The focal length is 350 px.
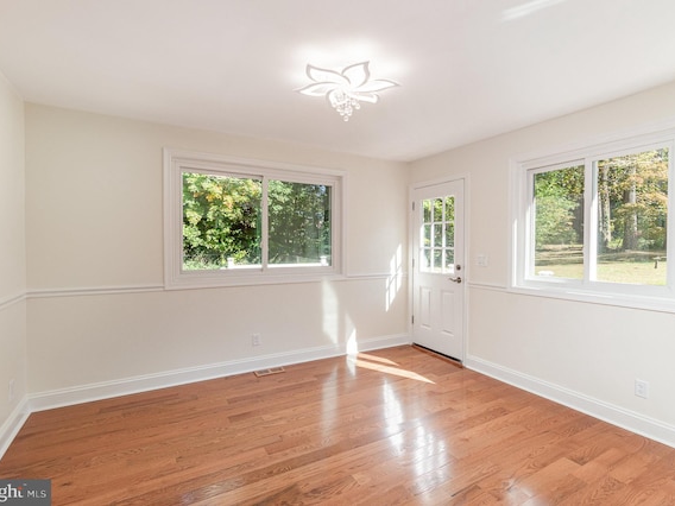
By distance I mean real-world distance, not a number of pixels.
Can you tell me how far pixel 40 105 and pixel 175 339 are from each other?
217 cm

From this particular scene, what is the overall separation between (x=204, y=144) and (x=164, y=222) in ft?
2.75

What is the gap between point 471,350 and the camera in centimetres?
367

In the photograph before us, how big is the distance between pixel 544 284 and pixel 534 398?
100 cm

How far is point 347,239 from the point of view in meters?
4.13

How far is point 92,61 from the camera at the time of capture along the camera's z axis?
6.97 feet

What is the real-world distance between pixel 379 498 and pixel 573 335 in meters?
2.06

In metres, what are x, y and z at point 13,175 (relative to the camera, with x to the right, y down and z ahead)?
(-2.27, -0.55, 2.52)

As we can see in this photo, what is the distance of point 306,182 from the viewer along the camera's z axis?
13.0 ft

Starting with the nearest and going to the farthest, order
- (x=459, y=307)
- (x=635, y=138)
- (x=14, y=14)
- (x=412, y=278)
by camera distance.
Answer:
(x=14, y=14), (x=635, y=138), (x=459, y=307), (x=412, y=278)

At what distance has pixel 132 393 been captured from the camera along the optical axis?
3094 millimetres

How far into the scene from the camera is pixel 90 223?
2.95m

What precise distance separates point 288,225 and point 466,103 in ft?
7.07

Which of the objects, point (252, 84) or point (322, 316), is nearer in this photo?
point (252, 84)

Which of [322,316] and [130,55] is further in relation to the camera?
[322,316]

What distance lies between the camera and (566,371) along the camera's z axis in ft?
9.23

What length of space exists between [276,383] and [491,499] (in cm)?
208

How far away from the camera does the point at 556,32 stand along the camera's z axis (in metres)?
1.73

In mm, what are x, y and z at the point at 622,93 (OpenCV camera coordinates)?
(2020, -1133, 2384)

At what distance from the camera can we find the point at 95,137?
2951mm

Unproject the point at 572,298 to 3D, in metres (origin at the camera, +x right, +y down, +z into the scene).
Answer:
(1.93, 0.37, 2.77)

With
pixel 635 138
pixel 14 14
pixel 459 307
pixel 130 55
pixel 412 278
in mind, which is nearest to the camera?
pixel 14 14

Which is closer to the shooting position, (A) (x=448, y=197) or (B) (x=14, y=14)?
(B) (x=14, y=14)
